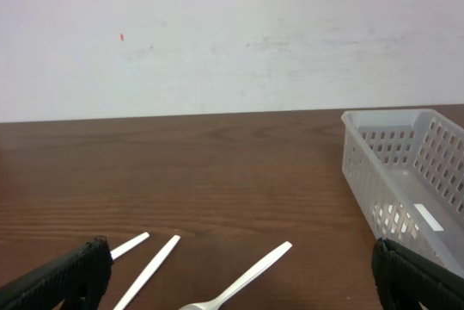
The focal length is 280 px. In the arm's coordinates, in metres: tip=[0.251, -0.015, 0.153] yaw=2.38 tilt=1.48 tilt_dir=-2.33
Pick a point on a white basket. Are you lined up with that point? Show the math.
White basket: pixel (428, 176)
Going straight down, the gripper lands: below the picture
Error right in the picture ≈ 0.252 m
Error up in the picture ≈ 0.240 m
Picture right, in the arm's axes = (cos(yaw), sin(yaw)) = (cos(2.38), sin(2.38)) = (-0.724, 0.690)
Picture up, in the arm's axes = (-sin(yaw), cos(yaw)) = (-0.690, -0.724)
Move = error right × picture right + error up × picture up = 0.252 × (-0.724, 0.690) + 0.240 × (-0.690, -0.724) = (-0.348, 0.000) m
Target = tip + move = (0.251, -0.015) + (-0.348, 0.000) = (-0.097, -0.015) m
Length of the move = √((-0.348)² + 0.000²) = 0.348 m
Lined up (within 0.02 m)? 0.348 ≥ 0.02, so no
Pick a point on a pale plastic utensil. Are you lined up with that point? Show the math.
Pale plastic utensil: pixel (271, 257)
Going straight down, the gripper lands: below the picture
Error right in the picture ≈ 0.031 m
Error up in the picture ≈ 0.129 m
Picture right, in the arm's axes = (cos(yaw), sin(yaw)) = (cos(2.38), sin(2.38)) = (-0.724, 0.690)
Picture up, in the arm's axes = (-sin(yaw), cos(yaw)) = (-0.690, -0.724)
Move = error right × picture right + error up × picture up = 0.031 × (-0.724, 0.690) + 0.129 × (-0.690, -0.724) = (-0.111, -0.072) m
Target = tip + move = (0.251, -0.015) + (-0.111, -0.072) = (0.140, -0.087) m
Length of the move = √((-0.111)² + (-0.072)²) = 0.132 m
Lined up (within 0.02 m)? 0.132 ≥ 0.02, so no
